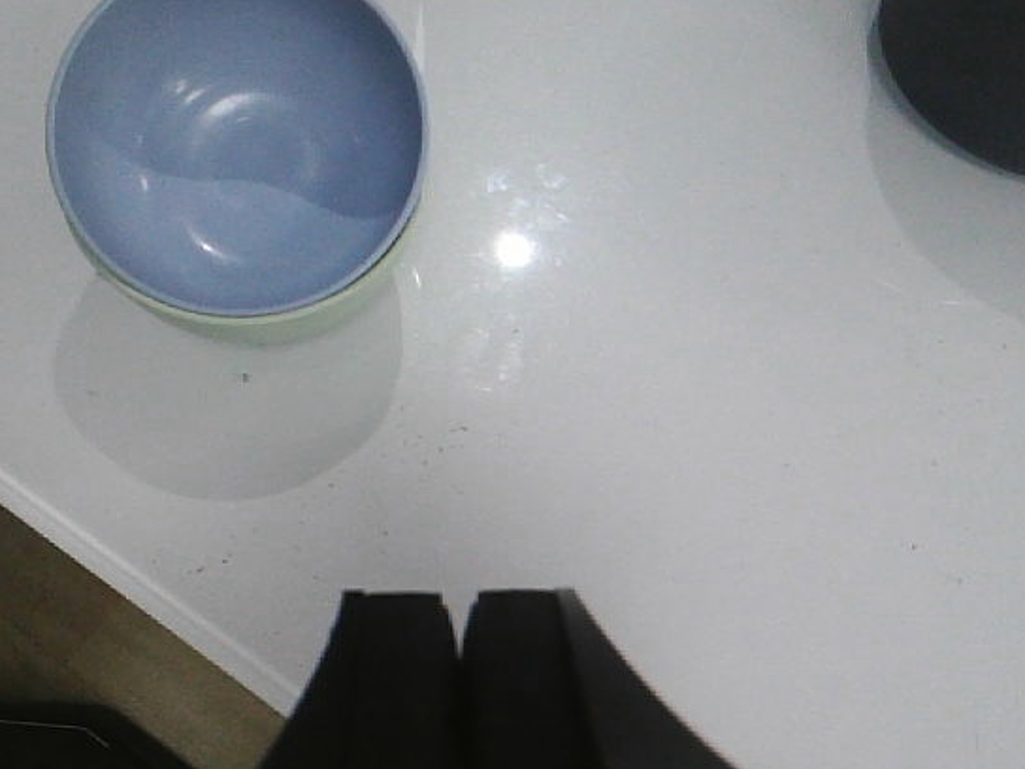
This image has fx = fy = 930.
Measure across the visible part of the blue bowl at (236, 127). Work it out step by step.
Real size ≈ 13.4 cm
Opposite edges: (48, 149), (424, 149)
Size in the image = 424 - 48 = 376 px
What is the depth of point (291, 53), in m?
0.371
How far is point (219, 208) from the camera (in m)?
0.398
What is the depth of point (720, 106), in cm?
44.6
